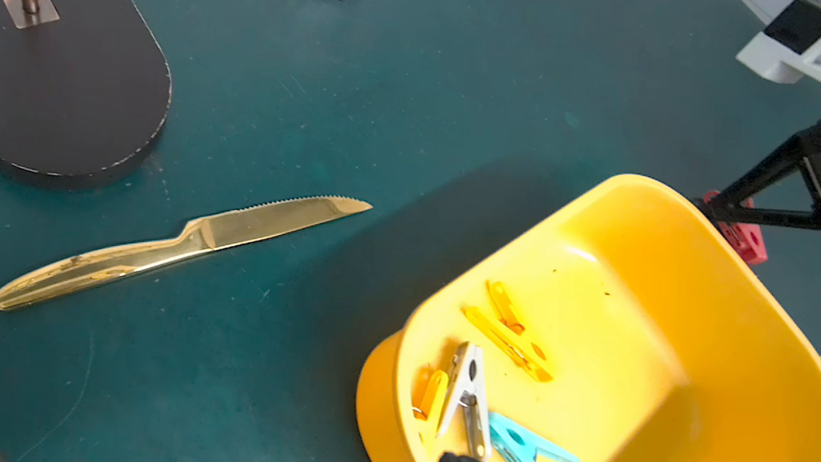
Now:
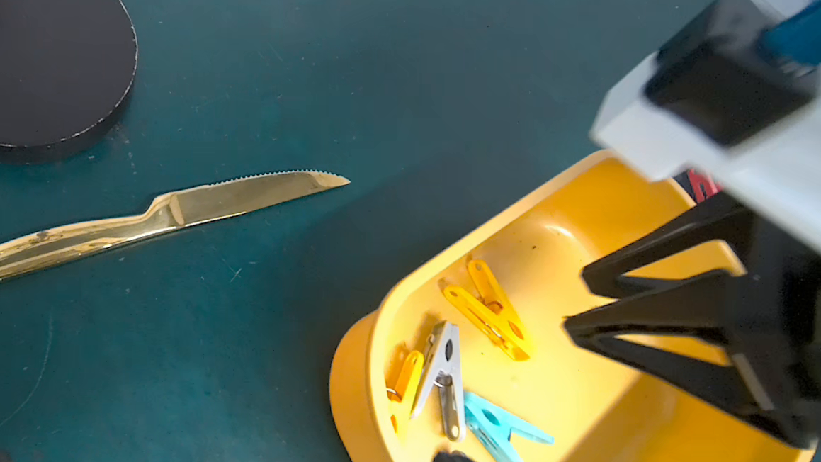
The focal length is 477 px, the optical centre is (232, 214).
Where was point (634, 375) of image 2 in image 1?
[660, 398]
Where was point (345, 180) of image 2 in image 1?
[367, 205]
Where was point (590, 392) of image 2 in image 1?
[615, 414]
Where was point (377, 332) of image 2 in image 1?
[402, 352]
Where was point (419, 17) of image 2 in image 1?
[435, 49]
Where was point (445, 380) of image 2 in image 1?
[469, 399]
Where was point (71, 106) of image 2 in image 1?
[111, 137]
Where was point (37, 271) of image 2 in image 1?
[80, 291]
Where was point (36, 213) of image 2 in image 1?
[79, 237]
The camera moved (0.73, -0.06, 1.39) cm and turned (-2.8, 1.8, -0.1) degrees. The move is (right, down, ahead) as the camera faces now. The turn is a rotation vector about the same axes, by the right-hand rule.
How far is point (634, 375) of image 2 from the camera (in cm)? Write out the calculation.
In image 1: (660, 398)
Lens distortion: small, but non-square pixels can throw off triangulation
Estimated depth ≈ 28.5 cm
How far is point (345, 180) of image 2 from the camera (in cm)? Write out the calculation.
In image 1: (367, 205)
Lens distortion: small
With the camera's turn undone = (367, 205) rotated by (2.8, -1.8, 0.1) degrees = (351, 182)
Disparity in x = 351 - 345 = 6 px, too small to triangulate
Estimated depth ≈ 28.2 cm
